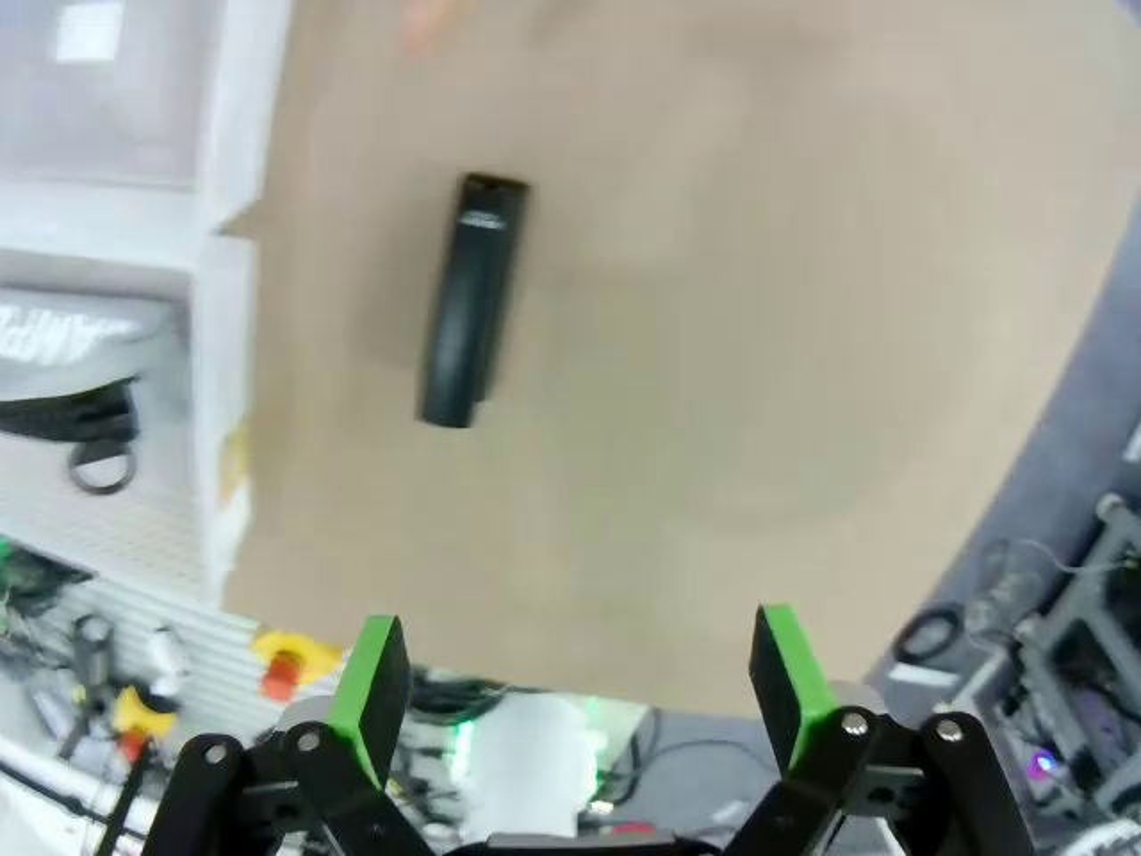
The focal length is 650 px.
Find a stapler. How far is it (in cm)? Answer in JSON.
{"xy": [473, 296], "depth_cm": 27.6}
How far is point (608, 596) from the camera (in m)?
0.422
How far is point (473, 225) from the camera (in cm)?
26.8
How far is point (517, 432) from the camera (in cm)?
36.1
